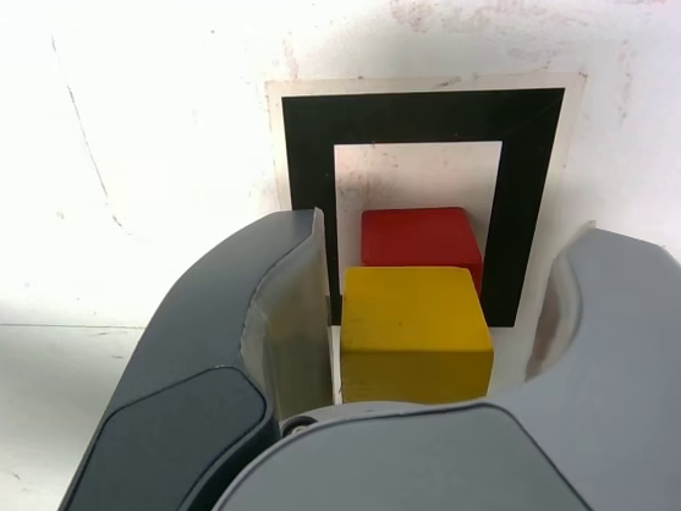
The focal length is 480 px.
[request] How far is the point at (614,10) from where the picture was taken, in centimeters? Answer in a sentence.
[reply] The point at (614,10) sits 15.3 centimeters from the camera.
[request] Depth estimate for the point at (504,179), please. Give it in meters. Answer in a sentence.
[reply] Seen from the camera, the point at (504,179) lies at a depth of 0.184 meters.
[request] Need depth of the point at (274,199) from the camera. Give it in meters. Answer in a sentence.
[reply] The range from the camera to the point at (274,199) is 0.193 meters.
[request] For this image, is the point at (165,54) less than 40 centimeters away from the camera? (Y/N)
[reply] Y
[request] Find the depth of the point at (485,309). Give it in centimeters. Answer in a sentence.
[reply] The point at (485,309) sits 21.9 centimeters from the camera.
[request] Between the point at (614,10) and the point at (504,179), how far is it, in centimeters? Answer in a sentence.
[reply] Between the point at (504,179) and the point at (614,10), the distance is 6.2 centimeters.
